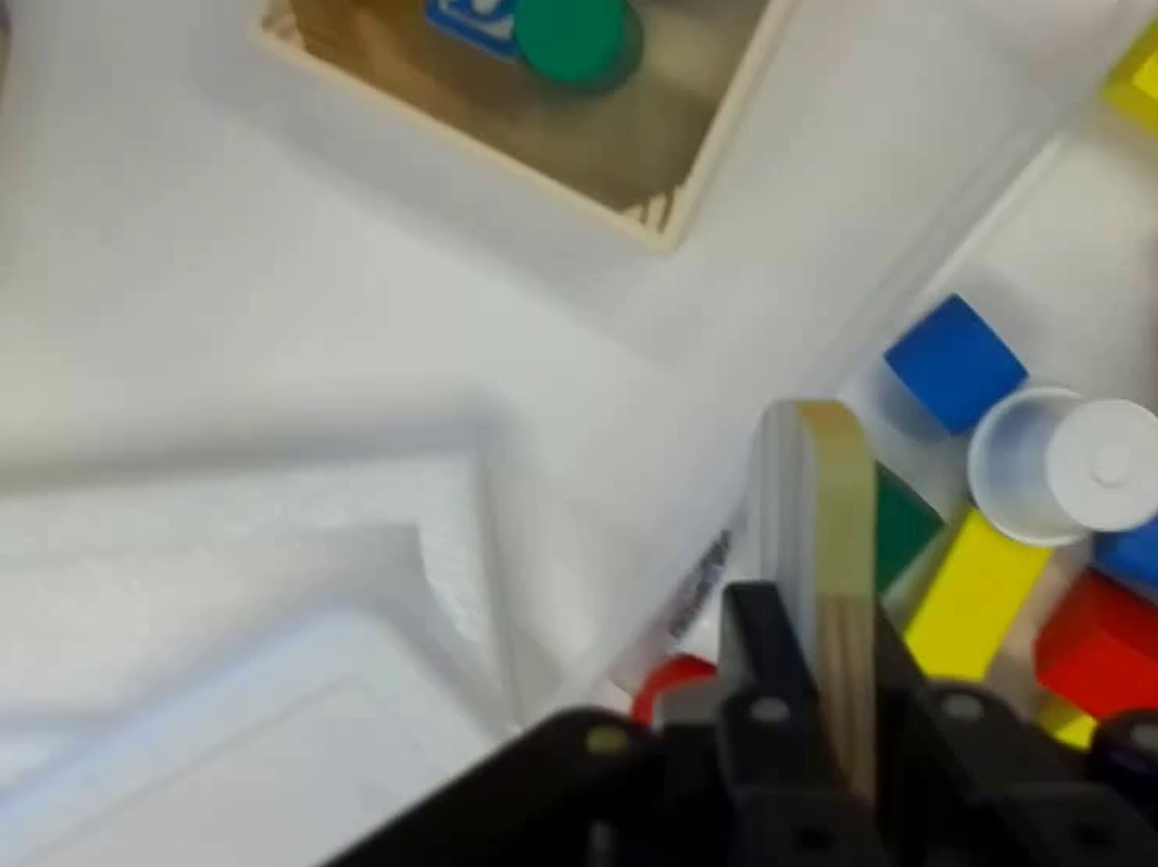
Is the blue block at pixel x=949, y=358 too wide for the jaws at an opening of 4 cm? no
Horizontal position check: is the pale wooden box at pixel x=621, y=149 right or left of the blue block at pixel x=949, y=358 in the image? left
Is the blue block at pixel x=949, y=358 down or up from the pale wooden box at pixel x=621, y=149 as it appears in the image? down
